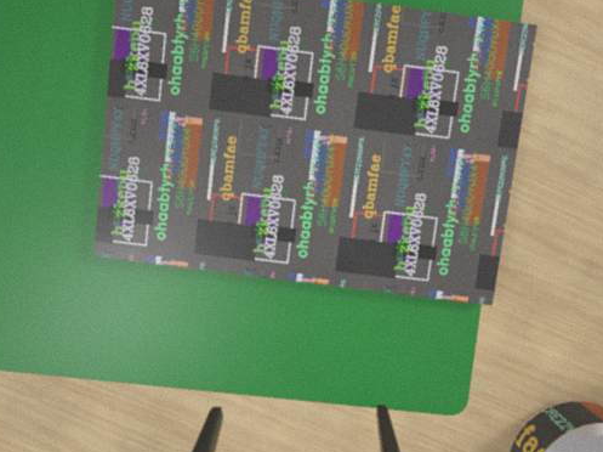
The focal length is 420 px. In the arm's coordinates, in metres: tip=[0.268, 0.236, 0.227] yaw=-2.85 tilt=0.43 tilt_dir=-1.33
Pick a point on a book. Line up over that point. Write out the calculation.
Book: pixel (309, 137)
Spot straight below the gripper: (311, 294)
Gap right in the picture ≈ 0.001 m
Gap up in the picture ≈ 0.094 m
Picture right, in the arm's axes = (cos(yaw), sin(yaw)) = (cos(-2.85), sin(-2.85)) = (-0.958, -0.287)
Picture up, in the arm's axes = (-sin(yaw), cos(yaw)) = (0.287, -0.958)
Move = gap right × picture right + gap up × picture up = 0.001 × (-0.958, -0.287) + 0.094 × (0.287, -0.958) = (0.026, -0.090) m
Target = tip + move = (0.268, 0.236) + (0.026, -0.090) = (0.294, 0.146) m
Length of the move = √(0.026² + (-0.090)²) = 0.094 m
Lined up before the move (within 0.02 m)? 0.094 ≥ 0.02, so no
